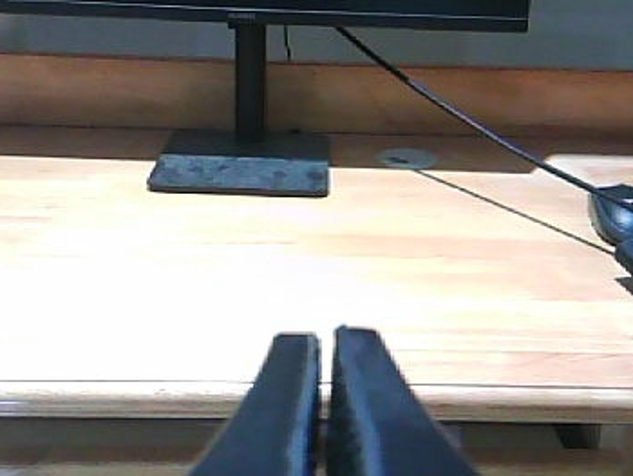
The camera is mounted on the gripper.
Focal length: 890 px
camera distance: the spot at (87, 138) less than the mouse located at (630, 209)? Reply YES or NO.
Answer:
NO
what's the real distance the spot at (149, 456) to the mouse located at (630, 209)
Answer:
45.6 centimetres
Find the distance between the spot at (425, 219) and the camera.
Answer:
81.7 centimetres
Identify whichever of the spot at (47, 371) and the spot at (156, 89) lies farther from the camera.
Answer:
the spot at (156, 89)
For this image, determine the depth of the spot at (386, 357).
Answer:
10.7 centimetres
